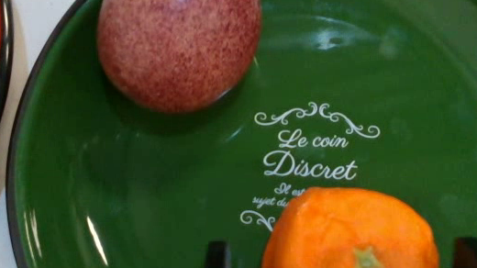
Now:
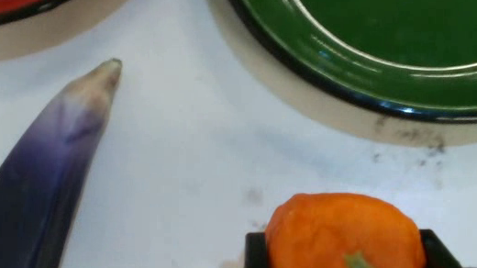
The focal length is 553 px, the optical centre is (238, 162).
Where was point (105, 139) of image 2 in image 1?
out of view
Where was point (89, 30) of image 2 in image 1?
out of view
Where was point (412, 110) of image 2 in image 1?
out of view
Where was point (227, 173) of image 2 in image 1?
out of view
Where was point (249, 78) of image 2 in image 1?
out of view
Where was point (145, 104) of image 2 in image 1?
out of view
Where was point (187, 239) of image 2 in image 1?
out of view
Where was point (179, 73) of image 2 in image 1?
out of view
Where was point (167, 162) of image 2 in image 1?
out of view
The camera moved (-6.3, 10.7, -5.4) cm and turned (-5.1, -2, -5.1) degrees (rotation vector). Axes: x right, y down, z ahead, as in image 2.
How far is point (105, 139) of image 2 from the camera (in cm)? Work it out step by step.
Same point in image 1: out of view, so can't triangulate
Estimated depth ≈ 28.1 cm
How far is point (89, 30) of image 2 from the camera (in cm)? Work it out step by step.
Same point in image 1: out of view, so can't triangulate
Estimated depth ≈ 29.2 cm
